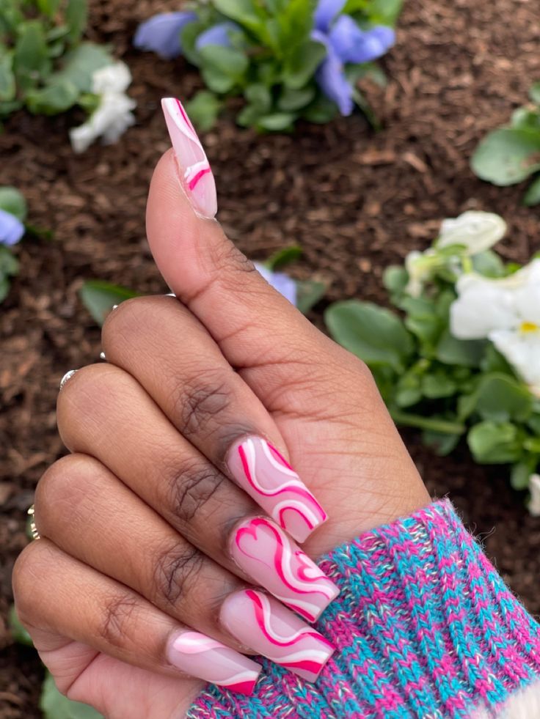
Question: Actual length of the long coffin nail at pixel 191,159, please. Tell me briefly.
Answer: I'd say 2.9 cm.

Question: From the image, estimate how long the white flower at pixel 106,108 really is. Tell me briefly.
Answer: I'd guess 3.9 cm.

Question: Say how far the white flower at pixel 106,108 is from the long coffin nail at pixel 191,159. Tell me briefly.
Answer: It's about 23.1 cm.

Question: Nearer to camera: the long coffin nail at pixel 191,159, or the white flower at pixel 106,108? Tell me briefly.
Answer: The long coffin nail sits closer.

